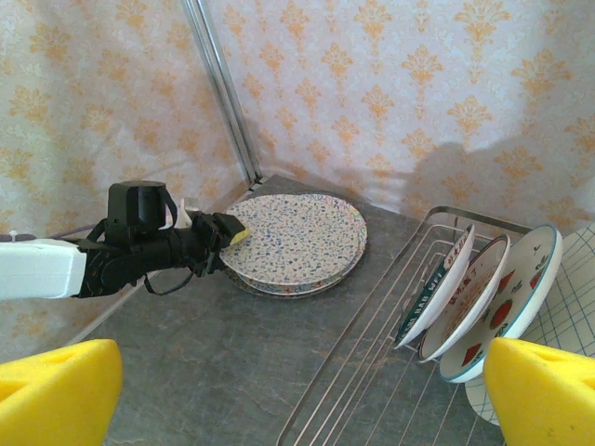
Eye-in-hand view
Query: the dish rack near (346, 404) relative to the jaws, all three axes please
A rough figure will do. Don't use digits.
Result: Right by fifty-seven millimetres, then down by three hundred forty-one millimetres, then forward by two hundred forty-two millimetres
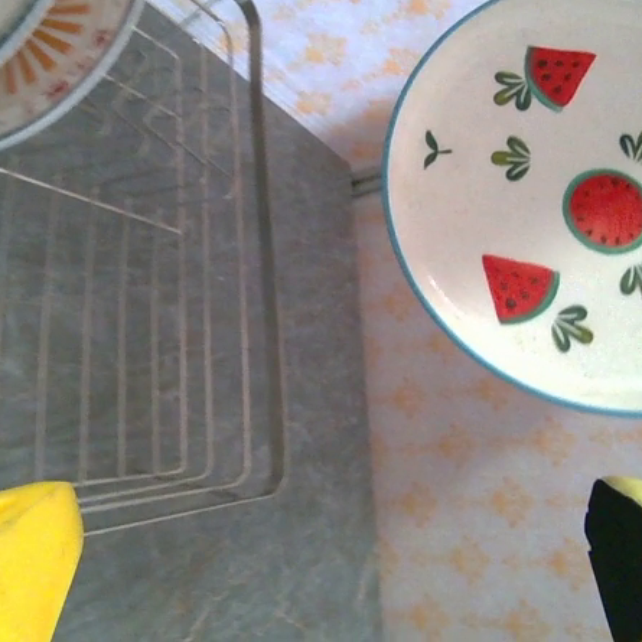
Query: the plate near (589, 153) relative to the jaws, all three axes please
A rough figure will do. Don't use digits.
Result: Right by one hundred twenty millimetres, then up by eighteen millimetres, then forward by two hundred one millimetres
